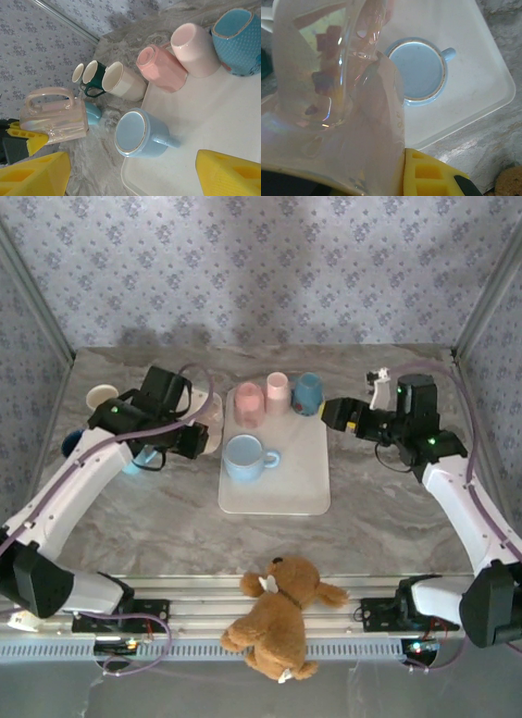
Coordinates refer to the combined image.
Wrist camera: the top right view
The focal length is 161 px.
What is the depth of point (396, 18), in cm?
32.3
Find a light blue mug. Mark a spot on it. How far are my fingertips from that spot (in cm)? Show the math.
Where the fingertips would meet: at (395, 158), depth ≈ 9.3 cm
Light blue mug: at (420, 71), depth ≈ 23.2 cm
Forward = object depth - fingertip depth = 23.2 - 9.3 = 13.9 cm
Right of the fingertips ≈ 3.7 cm
Down from the fingertips ≈ -7.4 cm
Distance = sqrt(forward^2 + right^2 + down^2) = sqrt(13.9^2 + 3.7^2 + (-7.4)^2) = 16.2 cm
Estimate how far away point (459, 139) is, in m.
0.319
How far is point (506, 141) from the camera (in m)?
0.331
